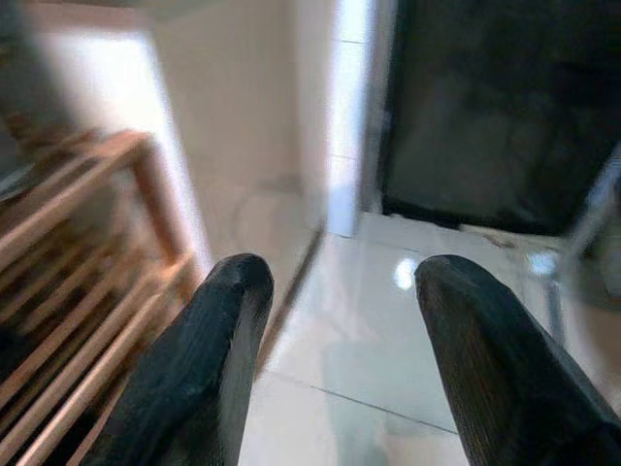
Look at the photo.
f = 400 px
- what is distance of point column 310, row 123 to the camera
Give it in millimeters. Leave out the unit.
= 805
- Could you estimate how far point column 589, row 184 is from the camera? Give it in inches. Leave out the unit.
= 35.3
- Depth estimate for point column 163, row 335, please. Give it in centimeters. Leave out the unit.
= 6.6
